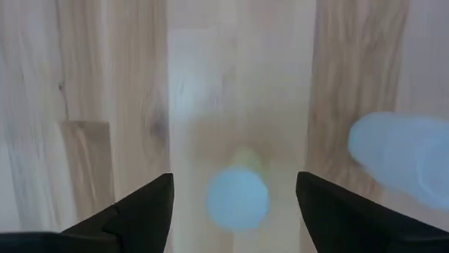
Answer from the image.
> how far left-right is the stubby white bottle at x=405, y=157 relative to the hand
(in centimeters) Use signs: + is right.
6.2
